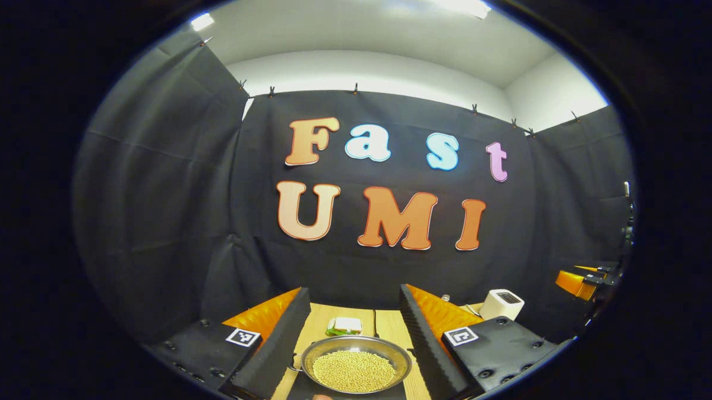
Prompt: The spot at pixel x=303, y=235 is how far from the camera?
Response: about 39.6 inches

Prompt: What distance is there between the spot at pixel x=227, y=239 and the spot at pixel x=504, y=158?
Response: about 75.7 inches

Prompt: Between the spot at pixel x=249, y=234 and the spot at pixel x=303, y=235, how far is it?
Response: about 13.9 inches

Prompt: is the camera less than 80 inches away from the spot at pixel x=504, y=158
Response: yes

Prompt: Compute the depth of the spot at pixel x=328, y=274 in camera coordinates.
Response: about 37.6 inches

